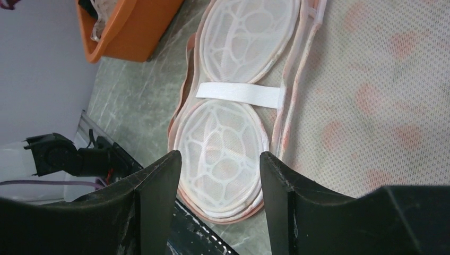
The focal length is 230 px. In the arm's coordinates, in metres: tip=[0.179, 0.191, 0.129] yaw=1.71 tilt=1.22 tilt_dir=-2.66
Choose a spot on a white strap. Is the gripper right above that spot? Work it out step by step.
White strap: pixel (252, 94)
Where the gripper would land: (301, 163)
Offset right in the picture ≈ -0.042 m
Offset up in the picture ≈ 0.077 m
Picture right, in the arm's axes = (cos(yaw), sin(yaw)) = (cos(1.71), sin(1.71)) = (-0.139, 0.990)
Picture up, in the arm's axes = (-sin(yaw), cos(yaw)) = (-0.990, -0.139)
Move = offset right × picture right + offset up × picture up = -0.042 × (-0.139, 0.990) + 0.077 × (-0.990, -0.139) = (-0.070, -0.052) m
Target = tip + move = (0.179, 0.191) + (-0.070, -0.052) = (0.109, 0.139) m
Distance to move = √((-0.070)² + (-0.052)²) = 0.087 m
Lined up (within 0.02 m)? 0.087 ≥ 0.02, so no
